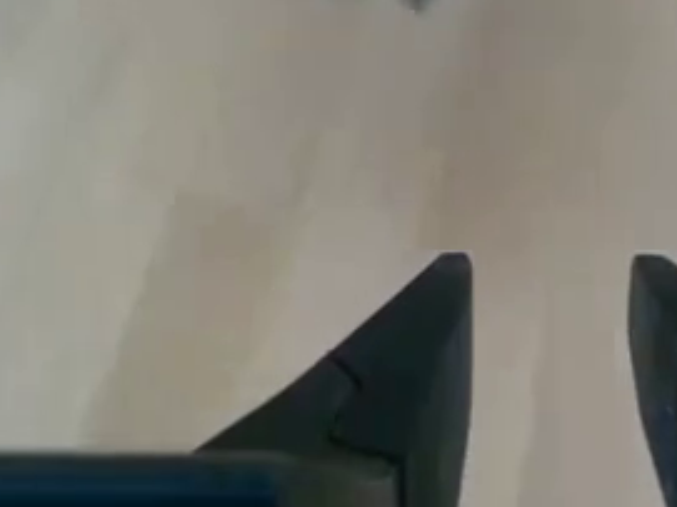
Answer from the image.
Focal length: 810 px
Comparing pixel (535,428) with pixel (388,350), the object at greater depth is pixel (535,428).
From where the picture was taken, pixel (163,176) is about 31 centimeters away.
The distance between the lens and pixel (338,108) is 32 centimeters.
In camera coordinates, pixel (628,163) has a depth of 29 centimeters.
The distance between the lens and pixel (166,415) is 28 centimeters.
